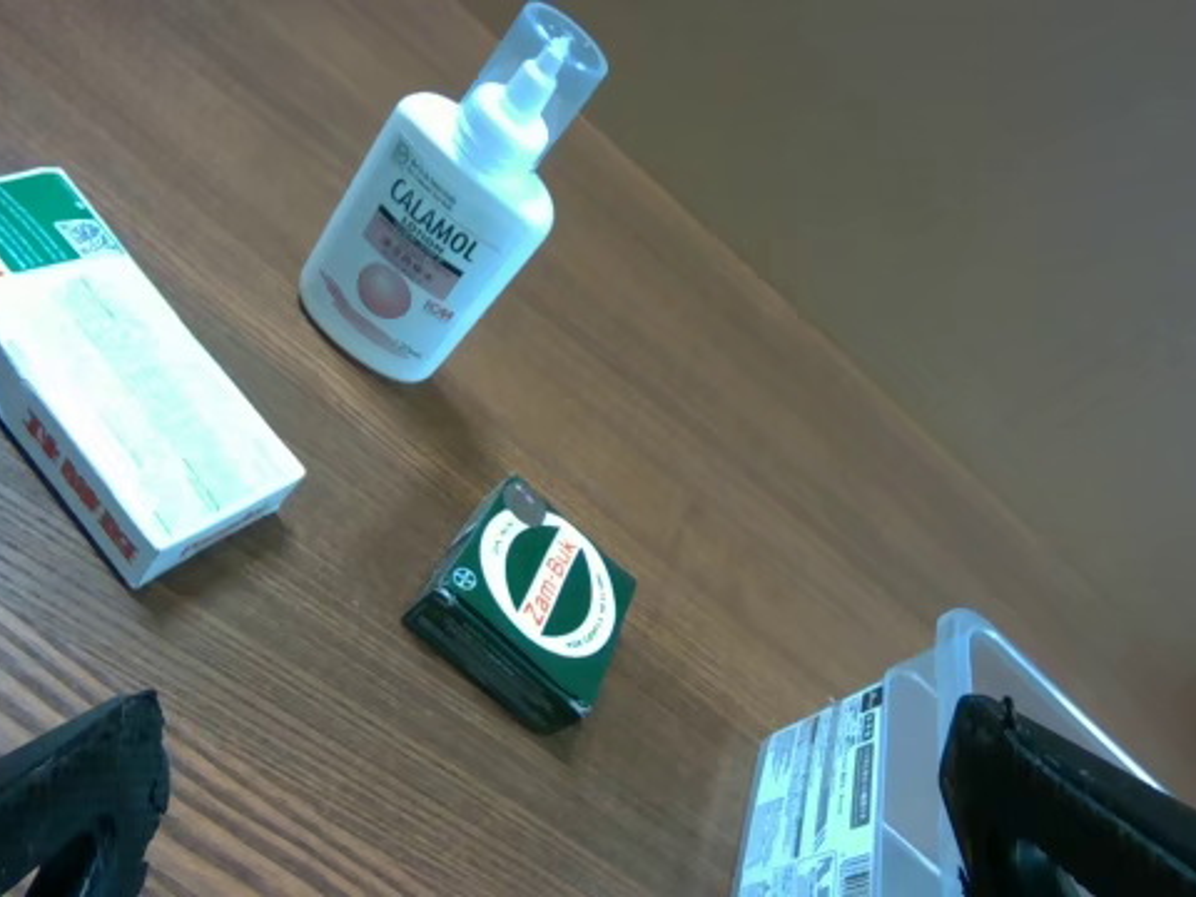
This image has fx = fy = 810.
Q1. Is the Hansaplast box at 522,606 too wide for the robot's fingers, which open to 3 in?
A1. no

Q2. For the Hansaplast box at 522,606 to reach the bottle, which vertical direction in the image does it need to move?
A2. up

